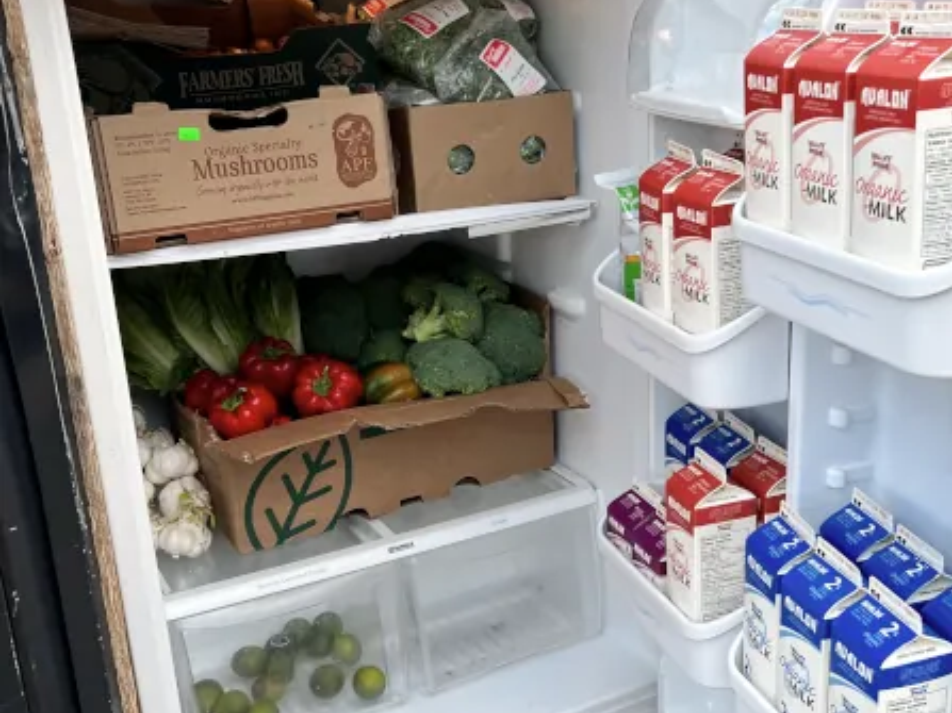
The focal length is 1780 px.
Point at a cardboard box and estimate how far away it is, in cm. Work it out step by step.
Pixel: (241, 169)
Endpoints: (101, 184), (390, 154)
Apparent size = √((390 − 101)² + (184 − 154)²) = 291 px
Actual size ≈ 33.8 cm
Distance from the camera = focal length × actual size ÷ apparent size = 1780 × 33.8 ÷ 291 = 206.7 cm
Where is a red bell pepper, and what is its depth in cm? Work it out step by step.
Pixel: (326, 388)
Endpoints: (292, 394), (360, 379)
Apparent size = √((360 − 292)² + (394 − 379)²) = 70 px
Actual size ≈ 9.2 cm
Distance from the camera = focal length × actual size ÷ apparent size = 1780 × 9.2 ÷ 70 = 233.9 cm
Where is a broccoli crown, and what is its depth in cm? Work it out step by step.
Pixel: (450, 369)
Endpoints: (407, 360), (499, 377)
Apparent size = √((499 − 407)² + (377 − 360)²) = 94 px
Actual size ≈ 12.3 cm
Distance from the camera = focal length × actual size ÷ apparent size = 1780 × 12.3 ÷ 94 = 232.9 cm
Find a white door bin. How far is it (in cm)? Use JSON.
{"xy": [910, 305], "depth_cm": 150.5}
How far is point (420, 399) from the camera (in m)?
2.384
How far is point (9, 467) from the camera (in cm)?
161.0
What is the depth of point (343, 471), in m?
2.344
